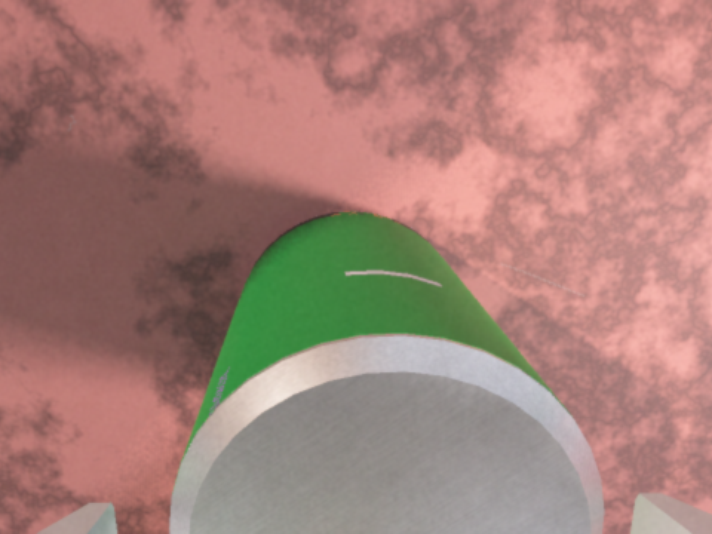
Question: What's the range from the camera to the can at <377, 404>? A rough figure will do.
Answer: The can at <377, 404> is at a depth of 9 cm.

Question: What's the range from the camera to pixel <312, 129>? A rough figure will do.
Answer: Pixel <312, 129> is at a depth of 18 cm.

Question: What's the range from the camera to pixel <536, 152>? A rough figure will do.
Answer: Pixel <536, 152> is at a depth of 19 cm.

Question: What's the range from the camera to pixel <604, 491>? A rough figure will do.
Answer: Pixel <604, 491> is at a depth of 23 cm.

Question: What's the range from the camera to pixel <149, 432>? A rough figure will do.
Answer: Pixel <149, 432> is at a depth of 21 cm.

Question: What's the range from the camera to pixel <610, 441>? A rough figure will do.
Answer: Pixel <610, 441> is at a depth of 22 cm.

